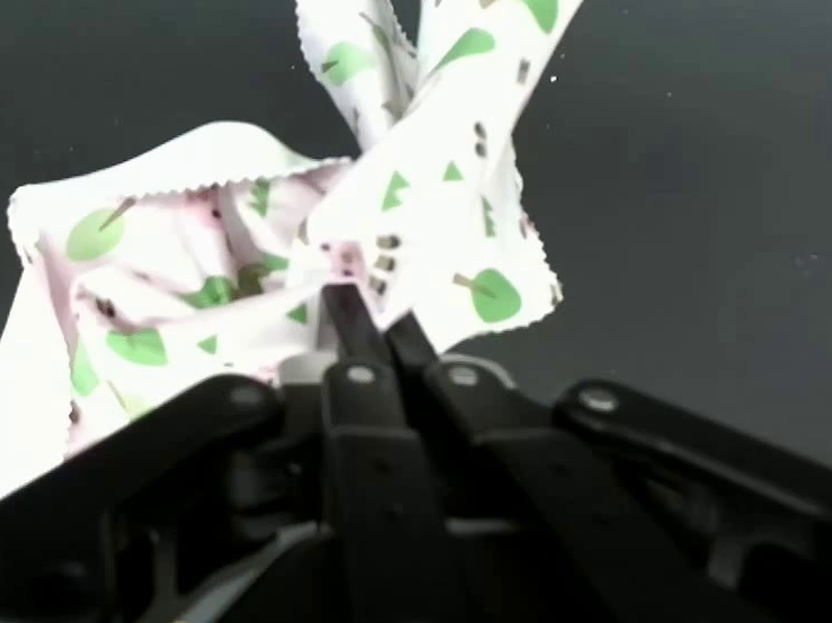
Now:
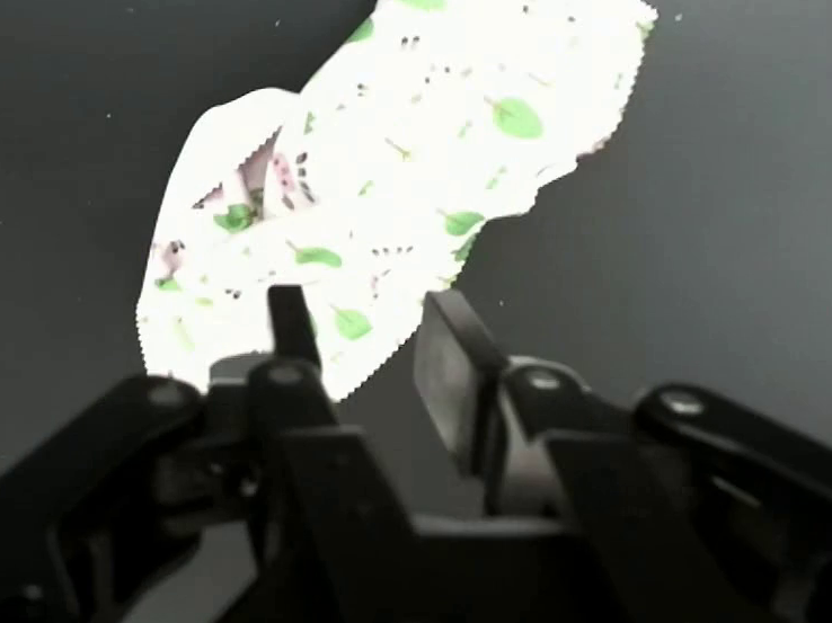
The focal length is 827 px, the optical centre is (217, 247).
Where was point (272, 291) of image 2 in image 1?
moved
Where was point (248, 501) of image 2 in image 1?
on the gripper
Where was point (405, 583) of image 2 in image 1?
on the gripper
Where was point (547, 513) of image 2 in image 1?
on the gripper
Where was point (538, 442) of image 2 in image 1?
on the gripper
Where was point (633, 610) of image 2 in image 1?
on the gripper
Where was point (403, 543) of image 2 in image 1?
on the gripper
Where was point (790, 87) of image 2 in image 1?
out of view
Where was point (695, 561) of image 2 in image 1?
on the gripper
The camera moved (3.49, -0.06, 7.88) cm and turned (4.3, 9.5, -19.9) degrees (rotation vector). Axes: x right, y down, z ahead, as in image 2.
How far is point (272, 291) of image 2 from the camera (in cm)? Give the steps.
Match in image 1: it moved, so can't triangulate
Estimated depth ≈ 16.3 cm
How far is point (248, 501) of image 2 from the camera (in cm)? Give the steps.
Match in image 1: it moves with the camera, so can't triangulate
Estimated depth ≈ 12.2 cm
